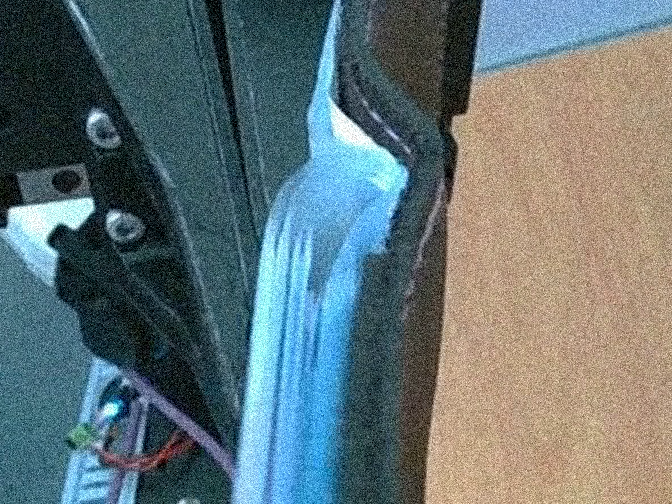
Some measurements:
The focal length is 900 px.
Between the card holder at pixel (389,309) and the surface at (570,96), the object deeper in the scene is the surface at (570,96).
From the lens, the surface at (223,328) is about 4.2 inches away.
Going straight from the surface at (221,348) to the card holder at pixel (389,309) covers 1.2 inches.
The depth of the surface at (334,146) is 4.0 inches.
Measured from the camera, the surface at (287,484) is 3.0 inches away.
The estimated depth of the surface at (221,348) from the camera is 4.2 inches.
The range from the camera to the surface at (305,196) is 3.8 inches.
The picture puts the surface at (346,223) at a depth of 3.6 inches.
